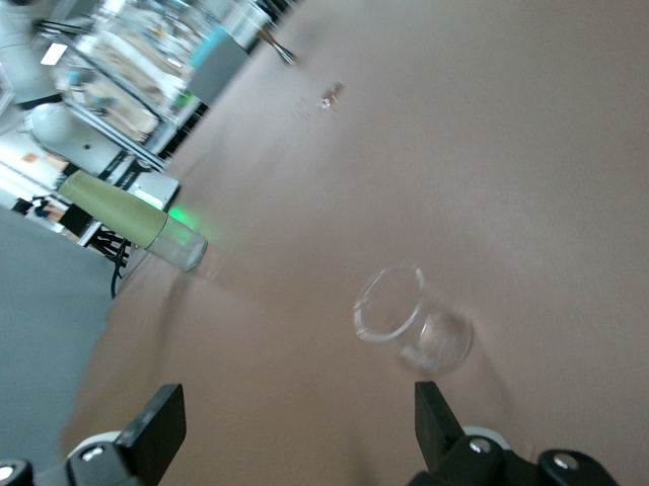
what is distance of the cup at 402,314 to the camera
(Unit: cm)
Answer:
~29.4 centimeters
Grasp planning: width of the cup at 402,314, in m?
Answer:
~0.054 meters
